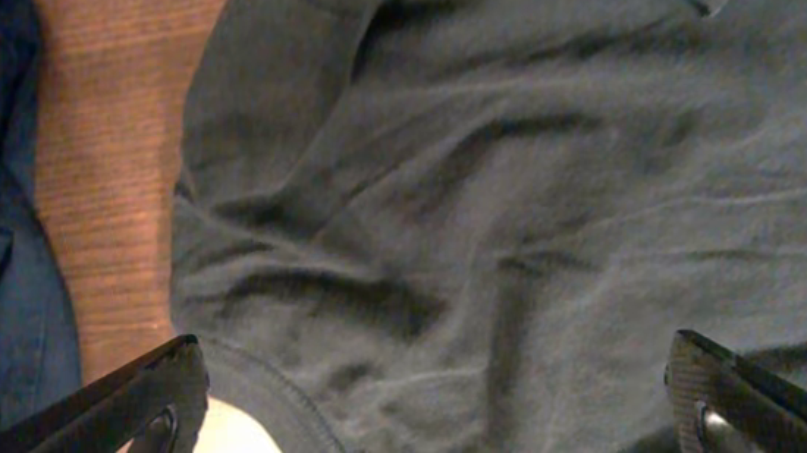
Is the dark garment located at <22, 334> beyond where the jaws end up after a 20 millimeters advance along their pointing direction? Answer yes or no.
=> yes
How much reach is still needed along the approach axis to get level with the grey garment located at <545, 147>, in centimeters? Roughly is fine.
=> roughly 8 centimeters
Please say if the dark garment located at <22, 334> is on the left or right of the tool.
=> left
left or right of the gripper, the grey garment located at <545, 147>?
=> right
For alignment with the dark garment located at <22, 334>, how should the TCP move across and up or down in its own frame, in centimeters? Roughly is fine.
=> left 15 centimeters; down 5 centimeters
